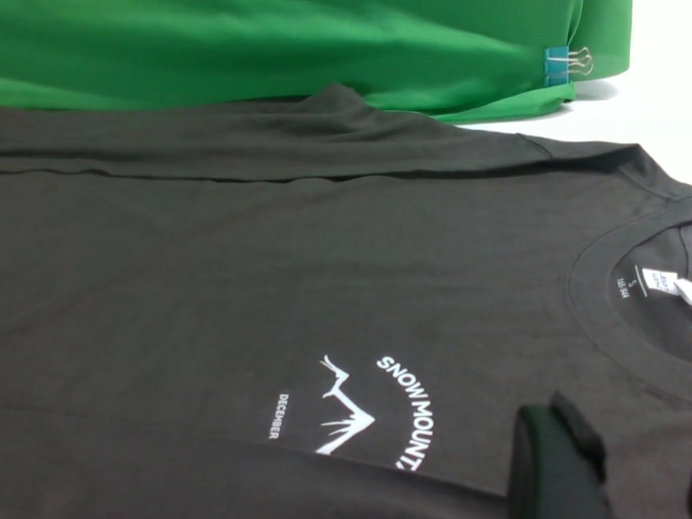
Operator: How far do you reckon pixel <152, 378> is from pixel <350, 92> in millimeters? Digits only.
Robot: 360
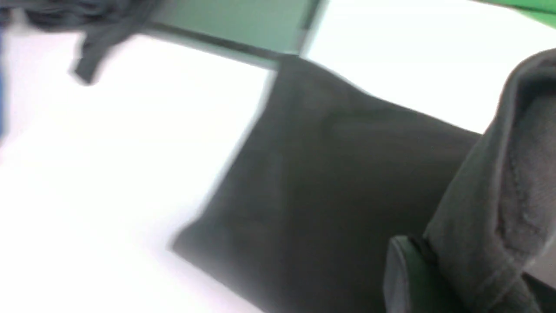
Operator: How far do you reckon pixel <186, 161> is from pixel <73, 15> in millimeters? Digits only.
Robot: 266
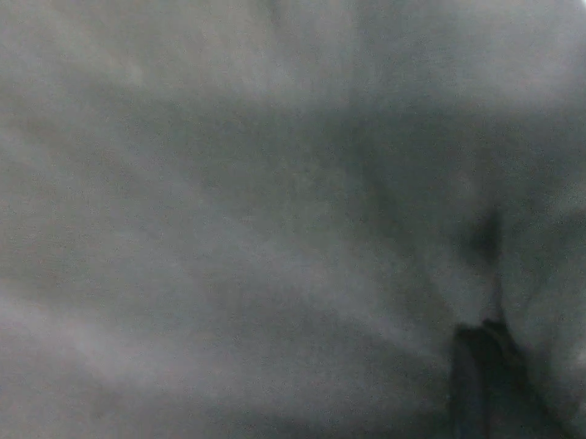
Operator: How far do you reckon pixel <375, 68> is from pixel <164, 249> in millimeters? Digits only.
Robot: 83
